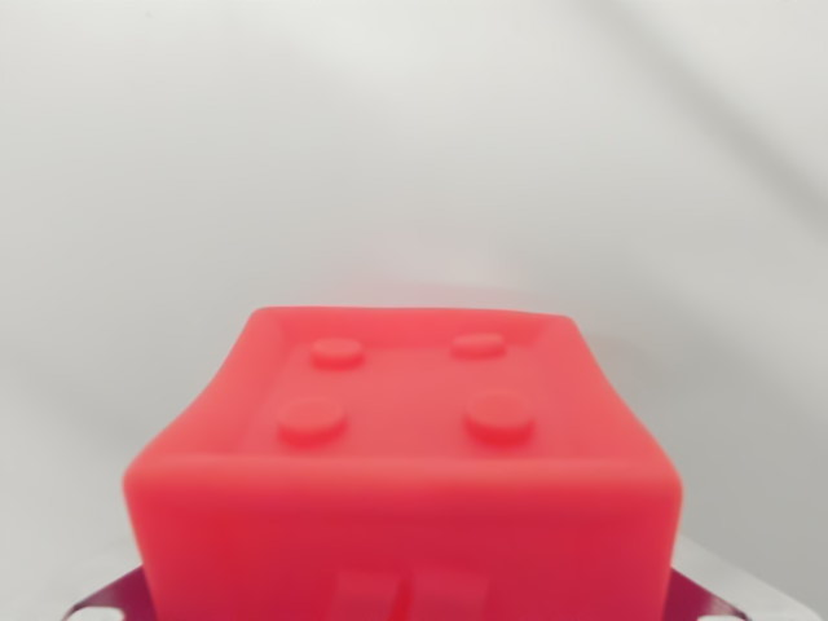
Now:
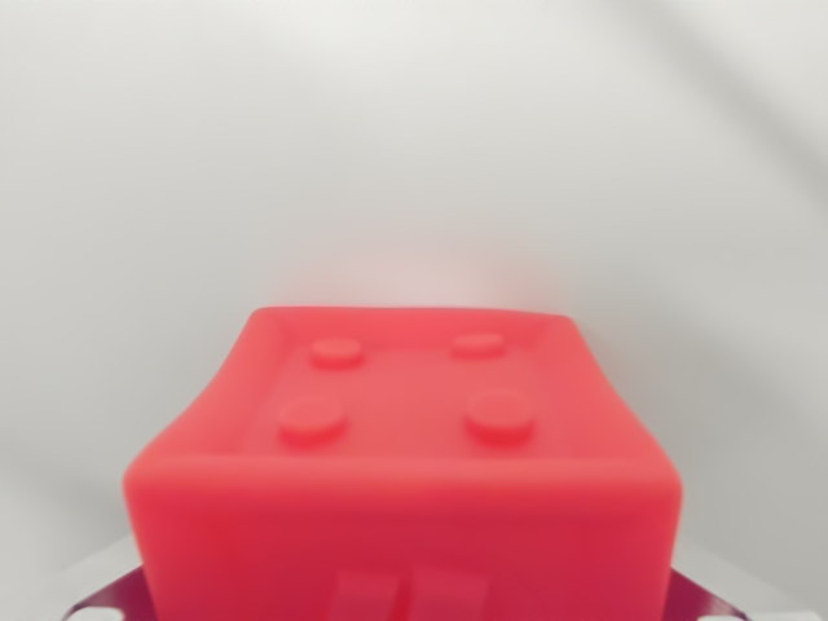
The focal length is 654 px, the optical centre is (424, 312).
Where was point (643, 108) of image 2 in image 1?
[598, 112]
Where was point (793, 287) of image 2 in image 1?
[723, 258]
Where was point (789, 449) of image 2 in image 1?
[724, 394]
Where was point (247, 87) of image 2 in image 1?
[280, 96]
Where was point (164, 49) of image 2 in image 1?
[214, 66]
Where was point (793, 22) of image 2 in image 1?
[718, 43]
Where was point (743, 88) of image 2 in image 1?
[678, 96]
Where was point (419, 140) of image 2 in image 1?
[418, 138]
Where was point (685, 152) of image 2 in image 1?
[632, 147]
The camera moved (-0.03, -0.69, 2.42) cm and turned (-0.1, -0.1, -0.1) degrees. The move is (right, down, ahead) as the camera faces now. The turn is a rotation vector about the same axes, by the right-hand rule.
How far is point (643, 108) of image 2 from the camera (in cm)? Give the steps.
Match in image 1: (598, 112)
Lens distortion: small
Corrected for the turn = (598, 112) rotated by (0.1, 0.1, 0.1) degrees = (600, 111)
Shift in x = 600 − 643 = -43 px
Pixels from centre = 600 − 424 = 176 px
Depth = (focal length × move right − pixels from centre × move ahead) / shift = (654 × (-0.03) − 176 × 2.42) / (-43) = (-19.62 − 425.92) / (-43) = -445.54 / (-43) = 10.4 cm
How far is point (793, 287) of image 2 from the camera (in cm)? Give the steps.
Match in image 1: (723, 258)
Lens distortion: small
Corrected for the turn = (723, 258) rotated by (0.1, 0.1, 0.1) degrees = (725, 257)
Shift in x = 725 − 793 = -68 px
Pixels from centre = 725 − 424 = 301 px
Depth = (focal length × move right − pixels from centre × move ahead) / shift = (654 × (-0.03) − 301 × 2.42) / (-68) = (-19.62 − 728.42) / (-68) = -748.04 / (-68) = 11.0 cm
